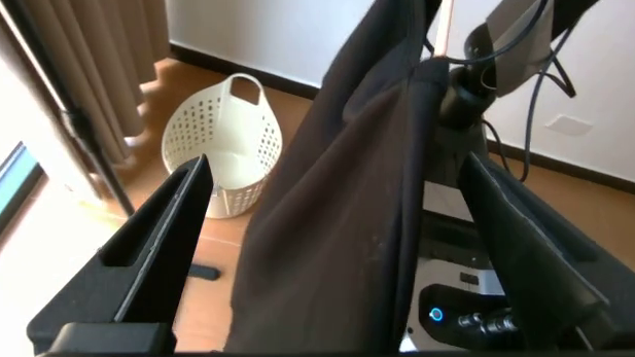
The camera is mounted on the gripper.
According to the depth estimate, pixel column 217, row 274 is 119 cm from the camera.
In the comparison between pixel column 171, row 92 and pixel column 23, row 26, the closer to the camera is pixel column 23, row 26.
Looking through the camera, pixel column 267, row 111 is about 130 cm away.
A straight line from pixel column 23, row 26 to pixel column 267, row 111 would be 96 cm long.
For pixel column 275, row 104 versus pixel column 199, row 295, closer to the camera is pixel column 199, row 295.
